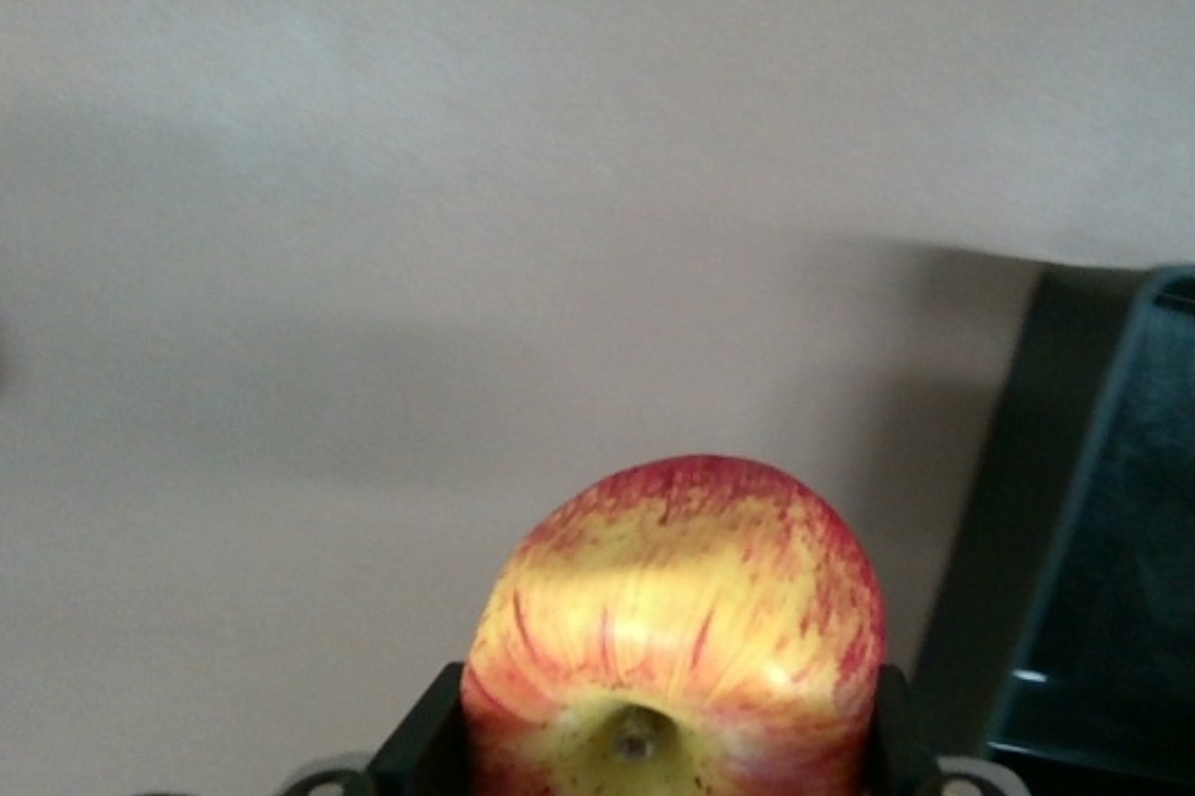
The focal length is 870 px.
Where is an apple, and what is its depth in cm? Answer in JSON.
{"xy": [669, 673], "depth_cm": 11.9}
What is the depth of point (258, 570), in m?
0.378
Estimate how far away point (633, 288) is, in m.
0.349
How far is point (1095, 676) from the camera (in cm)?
39.6
